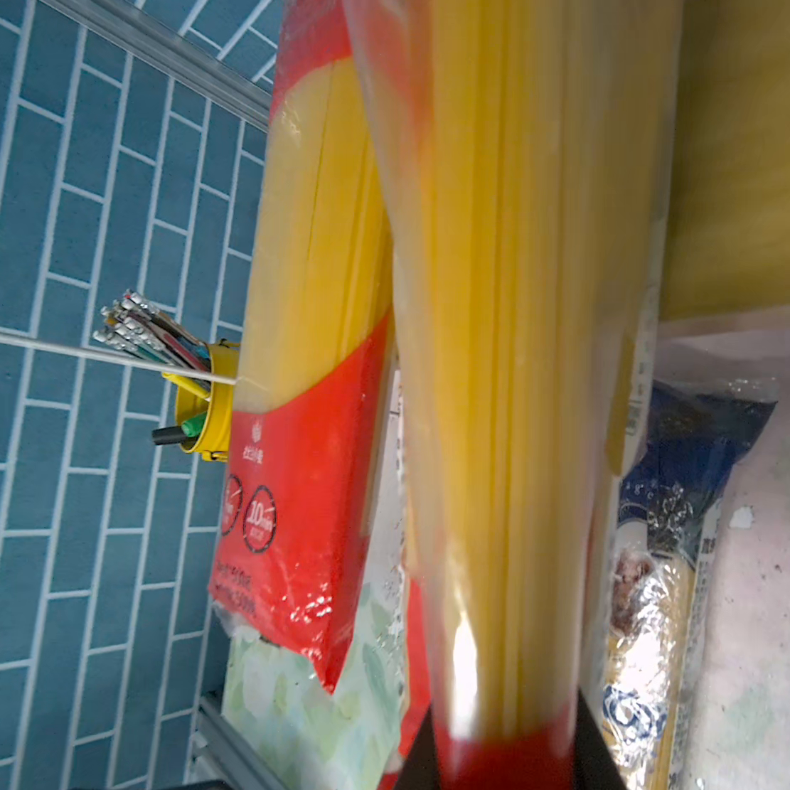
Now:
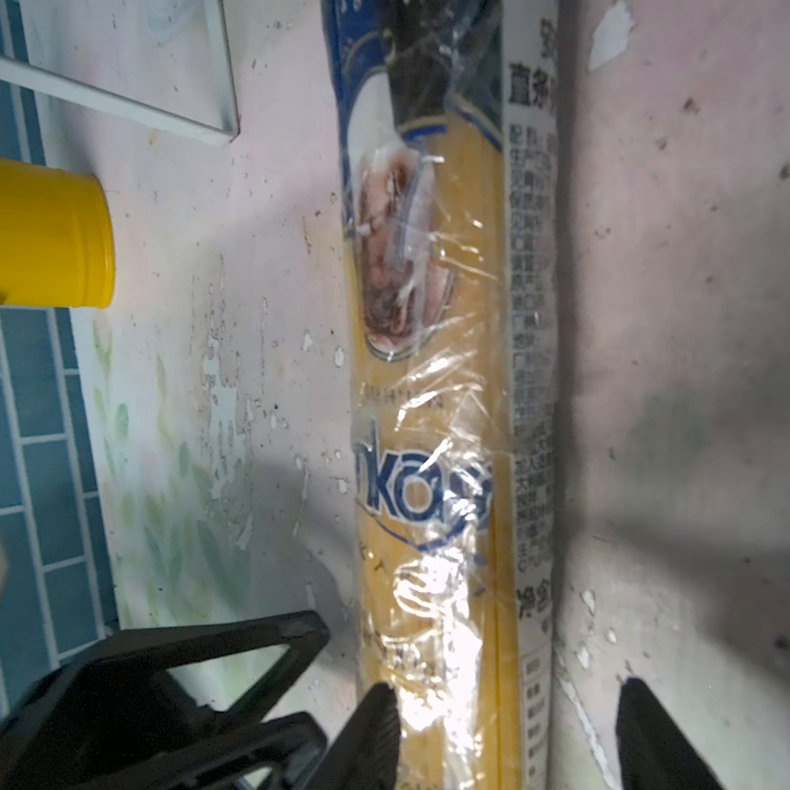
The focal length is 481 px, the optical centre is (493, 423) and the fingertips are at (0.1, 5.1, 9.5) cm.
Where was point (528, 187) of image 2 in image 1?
[703, 586]
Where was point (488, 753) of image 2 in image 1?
out of view
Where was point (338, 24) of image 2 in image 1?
[624, 490]
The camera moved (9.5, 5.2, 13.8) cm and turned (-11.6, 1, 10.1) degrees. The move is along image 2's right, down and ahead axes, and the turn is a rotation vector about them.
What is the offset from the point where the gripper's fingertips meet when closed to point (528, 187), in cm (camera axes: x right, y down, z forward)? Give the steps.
Match in image 1: (703, 586)
Lens distortion: small, but non-square pixels can throw off triangulation
Estimated depth ≈ 9.8 cm
Right of the camera ≈ 0.7 cm
Down from the camera ≈ -4.5 cm
Offset = (right, down, depth) - fingertips = (0.7, -4.5, 9.8) - (0.1, 5.1, 9.5) = (0.6, -9.6, 0.3) cm
Would the fingertips close on that exact spot? no
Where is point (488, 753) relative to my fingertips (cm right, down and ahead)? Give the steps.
Match in image 1: out of view, so can't triangulate
Estimated depth ≈ 11.4 cm
Right of the camera ≈ -0.1 cm
Down from the camera ≈ 7.3 cm
Offset = (right, down, depth) - fingertips = (-0.1, 7.3, 11.4) - (0.1, 5.1, 9.5) = (-0.2, 2.2, 1.9) cm
Would the fingertips close on that exact spot? no
